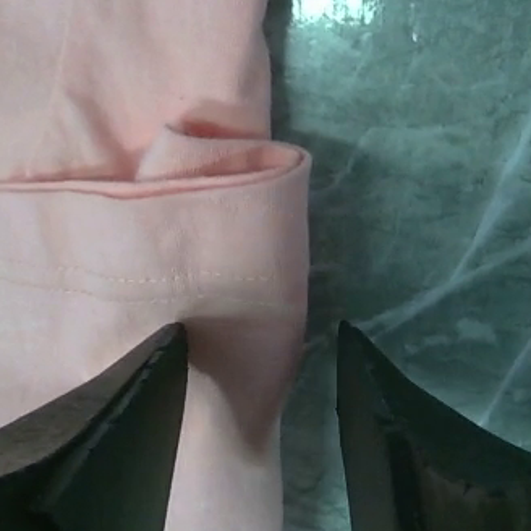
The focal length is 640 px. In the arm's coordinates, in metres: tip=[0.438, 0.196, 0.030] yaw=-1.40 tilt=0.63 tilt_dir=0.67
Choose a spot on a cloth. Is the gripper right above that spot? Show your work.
Cloth: pixel (18, 169)
Going straight down, the gripper lands at: (262, 337)
Offset right in the image: about -0.068 m
Offset up in the image: about 0.035 m
Image right, in the arm's axes = (cos(yaw), sin(yaw)) = (cos(-1.40), sin(-1.40)) = (0.170, -0.985)
Image up, in the arm's axes = (-sin(yaw), cos(yaw)) = (0.985, 0.170)
Move = offset right * image right + offset up * image up = -0.068 * (0.170, -0.985) + 0.035 * (0.985, 0.170) = (0.023, 0.073) m
Goal = tip + move = (0.438, 0.196) + (0.023, 0.073) = (0.461, 0.269) m
Length of the move = sqrt(0.023^2 + 0.073^2) = 0.077 m
Lined up (within 0.02 m)? 0.077 >= 0.02, so no
